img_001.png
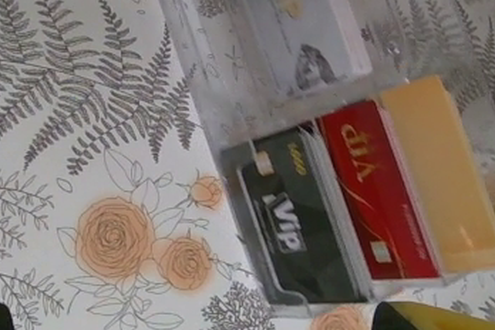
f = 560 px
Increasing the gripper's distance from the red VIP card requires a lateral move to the left.
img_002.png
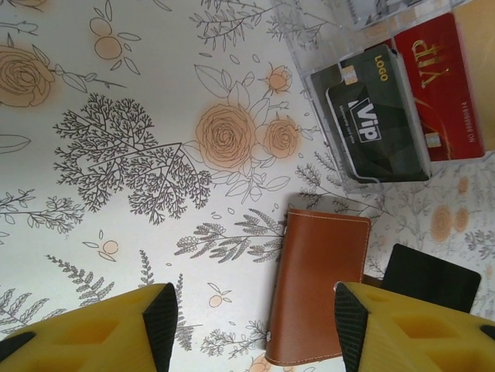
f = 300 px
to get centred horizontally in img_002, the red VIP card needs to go left.
